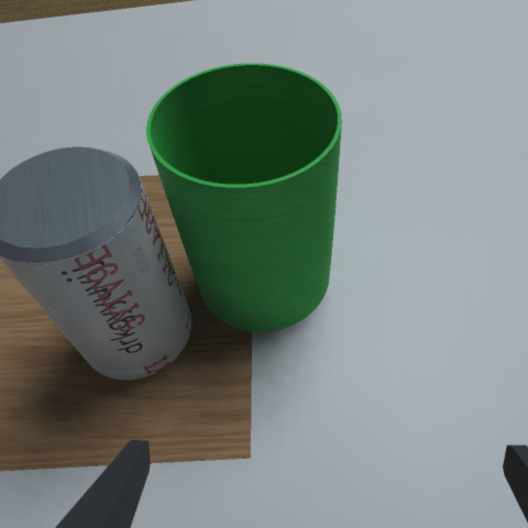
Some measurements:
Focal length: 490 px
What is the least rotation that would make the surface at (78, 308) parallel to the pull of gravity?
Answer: 0°.
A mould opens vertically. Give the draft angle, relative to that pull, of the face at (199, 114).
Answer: 0°.
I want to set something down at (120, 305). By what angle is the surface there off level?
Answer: 90°.
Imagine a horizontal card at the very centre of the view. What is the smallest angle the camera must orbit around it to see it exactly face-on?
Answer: 36°.
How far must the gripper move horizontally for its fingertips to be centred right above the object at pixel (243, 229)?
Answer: 160 mm.
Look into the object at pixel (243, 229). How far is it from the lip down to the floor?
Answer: 123 mm.
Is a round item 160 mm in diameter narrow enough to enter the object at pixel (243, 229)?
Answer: No.
